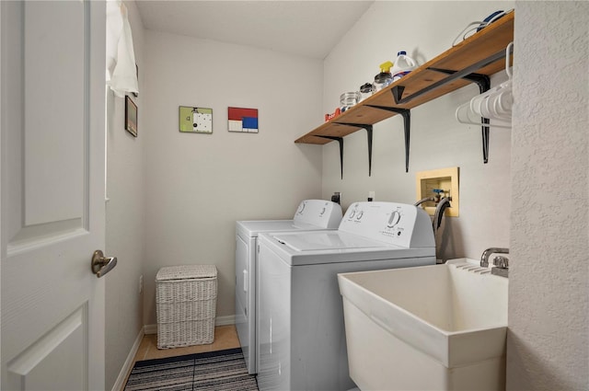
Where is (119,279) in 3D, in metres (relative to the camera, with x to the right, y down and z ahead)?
(-1.06, 0.51, 1.73)

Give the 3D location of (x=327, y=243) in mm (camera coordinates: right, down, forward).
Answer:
(157, 230, 1370)

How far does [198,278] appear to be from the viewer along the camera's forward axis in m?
2.23

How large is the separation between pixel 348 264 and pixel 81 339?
891mm

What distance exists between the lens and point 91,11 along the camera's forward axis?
2.69 feet

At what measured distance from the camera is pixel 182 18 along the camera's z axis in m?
2.29

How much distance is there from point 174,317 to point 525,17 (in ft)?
8.22

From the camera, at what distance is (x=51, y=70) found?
25.1 inches

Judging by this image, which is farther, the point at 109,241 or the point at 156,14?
the point at 156,14

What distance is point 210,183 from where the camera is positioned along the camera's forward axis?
8.57ft

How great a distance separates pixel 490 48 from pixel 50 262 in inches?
58.9

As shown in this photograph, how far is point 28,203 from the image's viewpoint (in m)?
0.58

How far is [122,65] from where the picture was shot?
1437 mm

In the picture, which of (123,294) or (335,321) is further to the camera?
(123,294)

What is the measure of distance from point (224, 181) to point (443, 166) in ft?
6.06

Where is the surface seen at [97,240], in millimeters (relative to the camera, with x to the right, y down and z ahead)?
(-601, 137, 868)

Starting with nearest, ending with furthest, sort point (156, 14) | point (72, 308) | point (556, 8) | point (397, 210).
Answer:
point (556, 8) → point (72, 308) → point (397, 210) → point (156, 14)

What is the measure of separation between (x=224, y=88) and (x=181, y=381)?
91.1 inches

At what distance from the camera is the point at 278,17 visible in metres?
2.25

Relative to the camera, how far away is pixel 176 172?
8.27 feet

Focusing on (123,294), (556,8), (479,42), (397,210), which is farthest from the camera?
(123,294)

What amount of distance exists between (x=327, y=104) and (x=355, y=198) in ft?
3.54

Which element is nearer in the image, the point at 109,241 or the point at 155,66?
the point at 109,241
